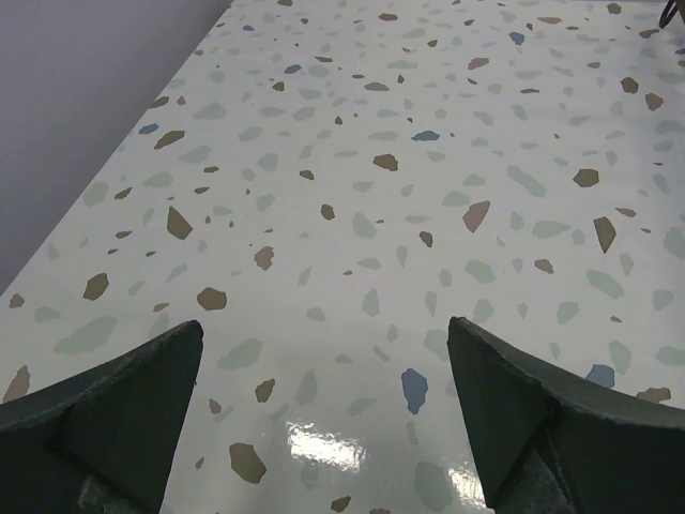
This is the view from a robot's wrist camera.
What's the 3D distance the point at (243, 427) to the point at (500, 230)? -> approximately 7.1 in
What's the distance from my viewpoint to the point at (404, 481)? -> approximately 7.1 in
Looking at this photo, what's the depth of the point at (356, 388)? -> approximately 8.0 in
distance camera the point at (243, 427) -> approximately 7.8 in
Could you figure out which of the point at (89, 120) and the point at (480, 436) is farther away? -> the point at (89, 120)
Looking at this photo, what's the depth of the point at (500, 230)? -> approximately 9.9 in
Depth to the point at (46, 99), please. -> approximately 11.6 in
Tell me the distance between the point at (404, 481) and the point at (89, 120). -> approximately 13.5 in
